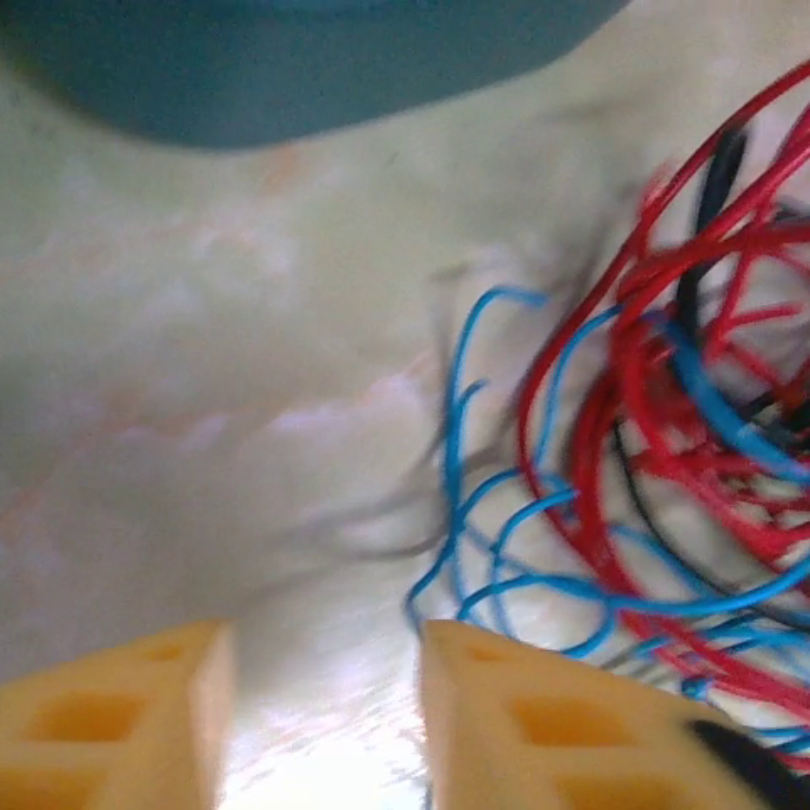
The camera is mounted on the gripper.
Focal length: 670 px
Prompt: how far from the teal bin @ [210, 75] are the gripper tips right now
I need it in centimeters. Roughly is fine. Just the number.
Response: 8

